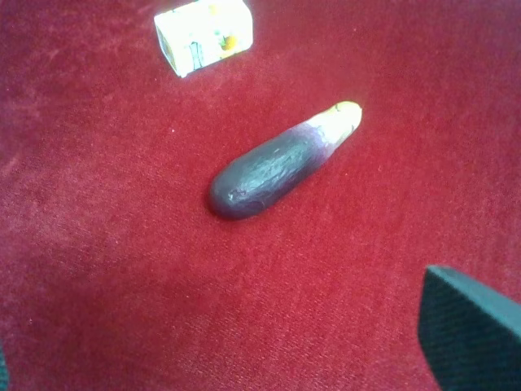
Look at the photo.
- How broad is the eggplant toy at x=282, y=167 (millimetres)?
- 39 millimetres
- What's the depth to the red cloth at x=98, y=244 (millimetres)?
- 380 millimetres
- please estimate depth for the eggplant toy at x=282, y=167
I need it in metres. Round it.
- 0.37 metres
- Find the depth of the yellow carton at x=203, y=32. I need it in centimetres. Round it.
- 44 centimetres
